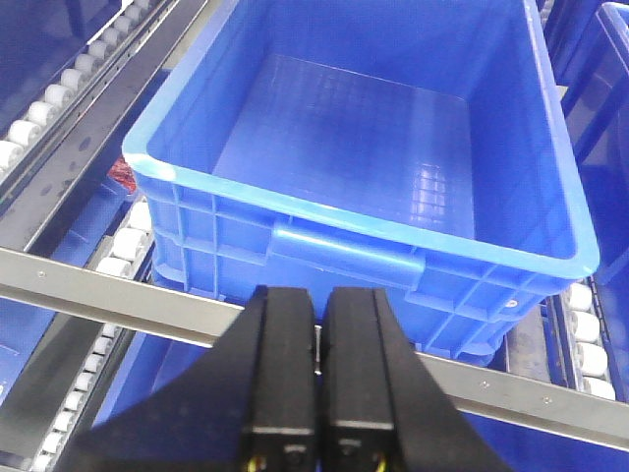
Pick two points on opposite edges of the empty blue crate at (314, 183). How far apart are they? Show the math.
Physical span ≈ 31.5 cm
Edge pixels: (138, 183), (580, 183)
Apparent span = 580 - 138 = 442 px
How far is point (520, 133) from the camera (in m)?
0.460
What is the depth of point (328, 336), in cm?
10.2
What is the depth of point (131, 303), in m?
0.434
